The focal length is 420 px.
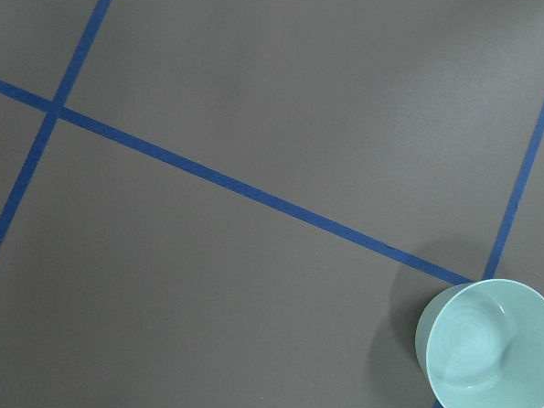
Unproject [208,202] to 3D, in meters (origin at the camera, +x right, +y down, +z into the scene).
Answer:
(-0.054, -0.001, 0.358)

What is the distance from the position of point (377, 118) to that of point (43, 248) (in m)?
0.301

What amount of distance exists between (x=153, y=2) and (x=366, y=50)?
18.7 cm

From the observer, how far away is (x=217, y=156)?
14.16 inches

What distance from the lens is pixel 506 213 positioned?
1.257 feet

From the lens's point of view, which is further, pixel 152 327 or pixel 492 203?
pixel 492 203

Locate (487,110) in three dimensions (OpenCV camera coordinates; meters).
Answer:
(0.195, -0.085, 0.384)

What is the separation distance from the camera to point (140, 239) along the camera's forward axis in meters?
0.352

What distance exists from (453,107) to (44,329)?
1.303 feet

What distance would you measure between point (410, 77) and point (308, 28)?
0.099 m

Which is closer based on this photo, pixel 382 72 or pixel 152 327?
pixel 152 327

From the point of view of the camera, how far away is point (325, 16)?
371 mm

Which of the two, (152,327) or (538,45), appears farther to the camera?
(538,45)

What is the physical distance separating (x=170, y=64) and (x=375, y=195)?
208mm

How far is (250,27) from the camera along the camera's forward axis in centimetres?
36.5

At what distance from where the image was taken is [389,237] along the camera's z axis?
0.372m

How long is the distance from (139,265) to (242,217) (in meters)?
0.094

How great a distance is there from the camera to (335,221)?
0.368m

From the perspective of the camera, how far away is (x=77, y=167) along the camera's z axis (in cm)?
34.8

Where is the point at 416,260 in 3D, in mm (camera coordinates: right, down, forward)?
(127, 50, 374)

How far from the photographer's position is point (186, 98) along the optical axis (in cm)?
35.8
